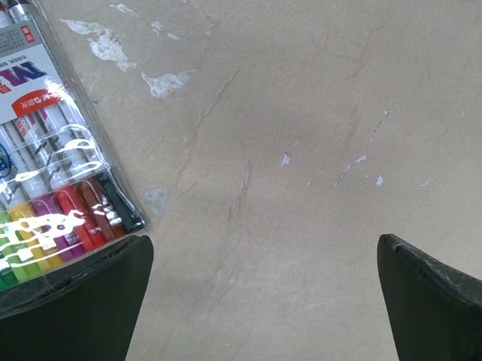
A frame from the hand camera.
(1) To grab the marker pack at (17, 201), do I steer left or right? Reply in plain English.
Solution: That's left.
(2) How far must I push the gripper forward so the fingertips line up with the marker pack? Reply in plain English.
Solution: Roughly 0.046 m ahead of the tips.
